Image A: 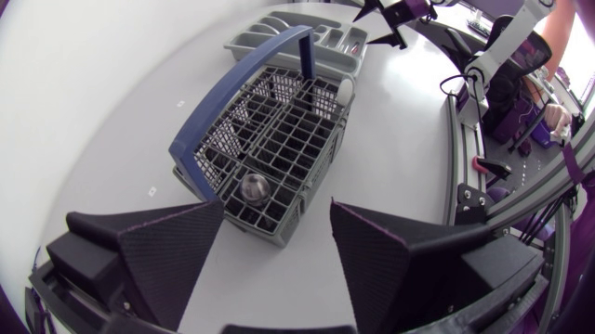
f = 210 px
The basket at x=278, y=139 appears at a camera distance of 9.8 inches.
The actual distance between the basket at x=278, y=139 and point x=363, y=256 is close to 7.7 inches.
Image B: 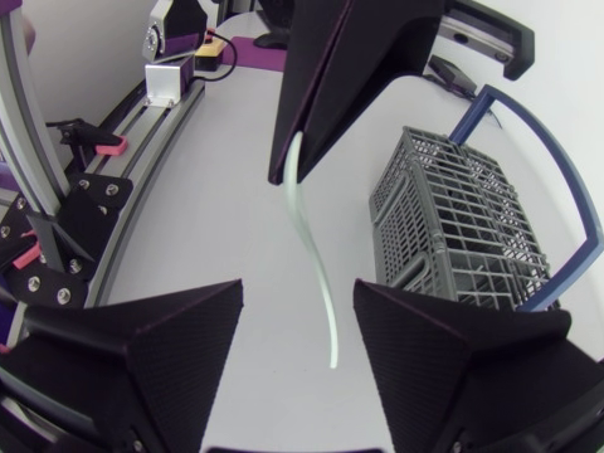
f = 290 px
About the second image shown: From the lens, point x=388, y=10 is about 2.8 inches away.
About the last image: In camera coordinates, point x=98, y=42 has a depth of 39.2 inches.
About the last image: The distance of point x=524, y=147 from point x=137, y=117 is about 39.2 inches.
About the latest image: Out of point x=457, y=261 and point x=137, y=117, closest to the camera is point x=457, y=261.
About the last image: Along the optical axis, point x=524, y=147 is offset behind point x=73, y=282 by 19.5 inches.
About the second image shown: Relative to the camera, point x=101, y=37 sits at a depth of 39.2 inches.
